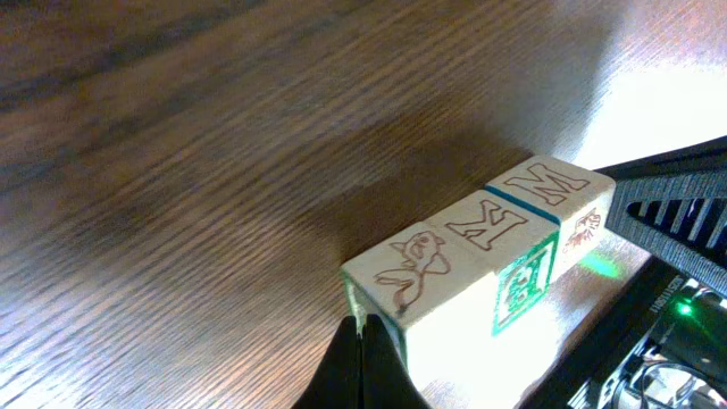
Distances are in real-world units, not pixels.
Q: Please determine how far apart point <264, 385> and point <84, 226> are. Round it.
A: 7cm
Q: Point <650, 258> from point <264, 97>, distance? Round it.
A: 37cm
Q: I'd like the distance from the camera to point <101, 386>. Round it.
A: 8cm
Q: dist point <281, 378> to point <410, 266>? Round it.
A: 5cm
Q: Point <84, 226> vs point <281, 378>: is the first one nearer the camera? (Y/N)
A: Y
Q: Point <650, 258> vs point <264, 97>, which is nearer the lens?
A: point <264, 97>
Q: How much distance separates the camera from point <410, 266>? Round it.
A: 10cm
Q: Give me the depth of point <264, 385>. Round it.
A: 11cm
